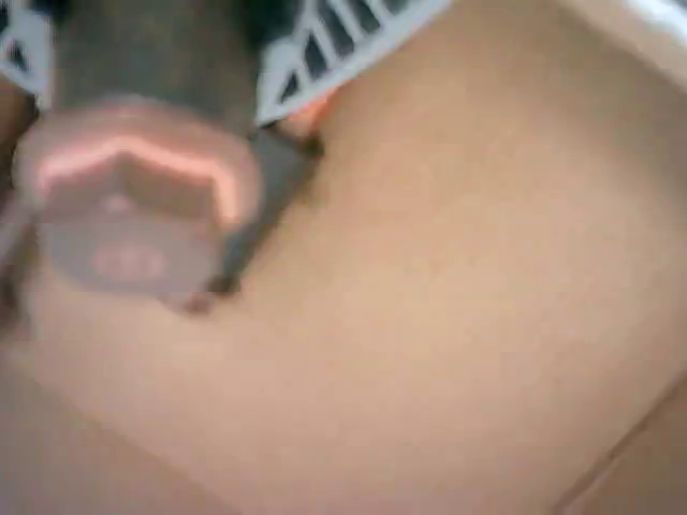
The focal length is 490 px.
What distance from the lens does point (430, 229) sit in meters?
0.20

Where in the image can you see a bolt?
[133, 192]

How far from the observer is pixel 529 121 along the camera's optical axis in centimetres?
18.7

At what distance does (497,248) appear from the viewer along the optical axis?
199 mm

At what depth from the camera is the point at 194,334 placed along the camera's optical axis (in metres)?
0.22

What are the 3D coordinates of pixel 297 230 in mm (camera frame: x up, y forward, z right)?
(9, 209, -17)

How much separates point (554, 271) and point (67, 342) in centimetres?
21.6

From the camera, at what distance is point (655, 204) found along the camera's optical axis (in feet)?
0.61

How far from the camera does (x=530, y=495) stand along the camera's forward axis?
220 millimetres

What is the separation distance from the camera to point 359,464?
0.733ft

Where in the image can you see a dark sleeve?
[268, 205]

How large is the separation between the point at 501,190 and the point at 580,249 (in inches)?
1.54

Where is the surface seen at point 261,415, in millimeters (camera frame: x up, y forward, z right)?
(-76, 224, -35)

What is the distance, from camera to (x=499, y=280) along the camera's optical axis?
0.662 feet

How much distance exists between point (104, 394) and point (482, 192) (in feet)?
0.62
